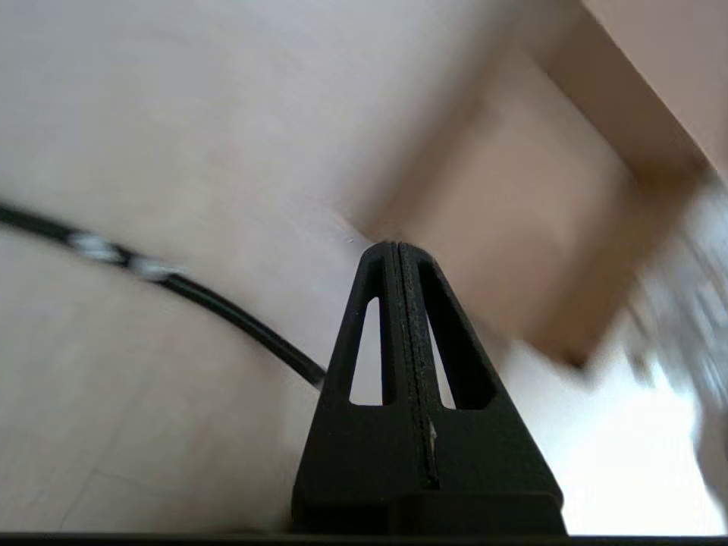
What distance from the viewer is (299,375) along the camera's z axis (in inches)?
23.55

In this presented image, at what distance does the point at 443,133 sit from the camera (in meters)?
0.575

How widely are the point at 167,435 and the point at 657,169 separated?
70.3 centimetres

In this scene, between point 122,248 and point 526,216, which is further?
point 526,216

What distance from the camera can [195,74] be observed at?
1.535 feet

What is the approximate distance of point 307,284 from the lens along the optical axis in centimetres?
57.0

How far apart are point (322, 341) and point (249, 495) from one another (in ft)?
0.718

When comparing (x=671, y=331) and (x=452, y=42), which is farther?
(x=671, y=331)

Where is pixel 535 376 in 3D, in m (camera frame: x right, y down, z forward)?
(0.249, 0.152, 0.725)

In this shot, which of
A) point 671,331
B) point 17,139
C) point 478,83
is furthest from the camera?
point 671,331

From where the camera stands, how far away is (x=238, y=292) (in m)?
0.543

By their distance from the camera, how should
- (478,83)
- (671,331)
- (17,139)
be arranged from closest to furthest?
1. (17,139)
2. (478,83)
3. (671,331)

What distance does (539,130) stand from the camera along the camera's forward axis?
2.005 ft

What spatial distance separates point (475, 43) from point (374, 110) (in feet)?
0.458

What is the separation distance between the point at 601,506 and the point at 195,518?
673 mm

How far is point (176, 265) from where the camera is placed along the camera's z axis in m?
0.512

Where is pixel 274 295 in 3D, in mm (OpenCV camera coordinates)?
(-104, 26, 559)

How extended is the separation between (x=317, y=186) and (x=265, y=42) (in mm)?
152

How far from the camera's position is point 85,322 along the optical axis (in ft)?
1.612

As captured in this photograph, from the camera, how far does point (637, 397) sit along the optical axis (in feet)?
2.635

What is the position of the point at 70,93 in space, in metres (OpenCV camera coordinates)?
(-0.264, -0.161, 0.435)

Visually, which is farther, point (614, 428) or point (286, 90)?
point (614, 428)

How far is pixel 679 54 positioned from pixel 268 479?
69.2 centimetres
